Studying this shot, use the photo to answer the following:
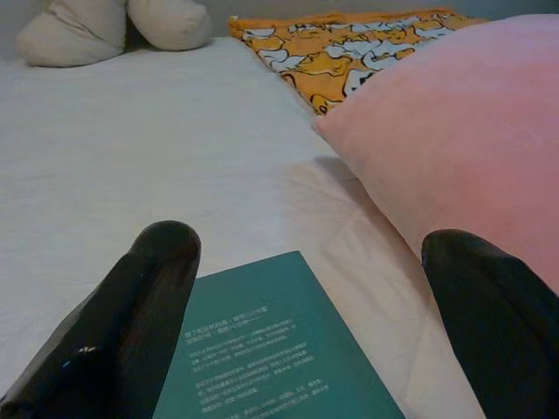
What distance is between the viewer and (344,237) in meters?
0.34

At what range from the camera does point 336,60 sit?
773mm

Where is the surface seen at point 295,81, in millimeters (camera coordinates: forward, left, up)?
(692, -23, 250)

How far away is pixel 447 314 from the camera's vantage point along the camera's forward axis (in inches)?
3.66

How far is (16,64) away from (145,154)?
687 mm

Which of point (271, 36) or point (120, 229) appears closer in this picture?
point (120, 229)

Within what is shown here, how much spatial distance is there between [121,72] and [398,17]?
2.857 feet

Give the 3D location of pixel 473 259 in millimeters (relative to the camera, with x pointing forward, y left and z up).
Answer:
(81, -44, -12)

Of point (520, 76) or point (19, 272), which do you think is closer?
point (520, 76)

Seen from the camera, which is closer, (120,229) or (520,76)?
(520,76)

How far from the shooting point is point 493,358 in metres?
0.07

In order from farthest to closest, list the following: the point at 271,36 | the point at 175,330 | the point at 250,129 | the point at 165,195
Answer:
the point at 271,36, the point at 250,129, the point at 165,195, the point at 175,330

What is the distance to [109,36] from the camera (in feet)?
2.96

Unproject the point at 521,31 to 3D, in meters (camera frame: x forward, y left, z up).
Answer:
(0.288, -0.194, 0.145)

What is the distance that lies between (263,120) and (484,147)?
407mm

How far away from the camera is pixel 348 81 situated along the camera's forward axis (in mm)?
662

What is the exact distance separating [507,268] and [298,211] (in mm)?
309

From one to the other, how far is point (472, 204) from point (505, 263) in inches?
5.72

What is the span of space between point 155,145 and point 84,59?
1.787 feet

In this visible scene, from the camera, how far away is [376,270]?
1.006 ft

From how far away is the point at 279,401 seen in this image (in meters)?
0.22

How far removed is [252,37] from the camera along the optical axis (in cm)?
96.8

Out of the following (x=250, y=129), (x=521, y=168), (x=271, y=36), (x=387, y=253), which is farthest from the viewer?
(x=271, y=36)
